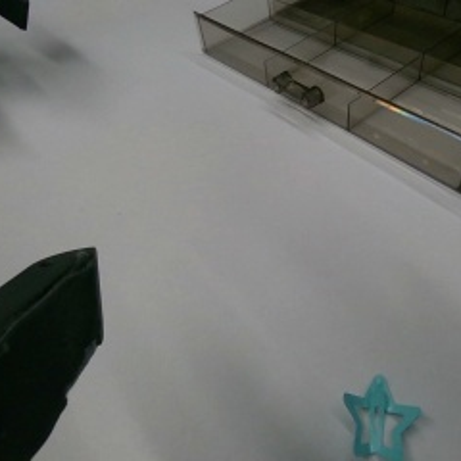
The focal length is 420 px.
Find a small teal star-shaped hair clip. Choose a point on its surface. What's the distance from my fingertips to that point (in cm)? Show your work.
Where the fingertips would meet: pixel (289, 254), depth ≈ 11.2 cm
Small teal star-shaped hair clip: pixel (377, 406), depth ≈ 14.3 cm
Ahead = object depth - fingertip depth = 14.3 - 11.2 = 3.1 cm
Right of the fingertips ≈ 3.3 cm
Down from the fingertips ≈ 5.4 cm
Total distance = √(ahead² + right² + down²) = √(3.1² + 3.3² + 5.4²) = 7.0 cm
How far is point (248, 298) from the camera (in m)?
0.18
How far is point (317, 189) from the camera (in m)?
0.21
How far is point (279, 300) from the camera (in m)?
0.17
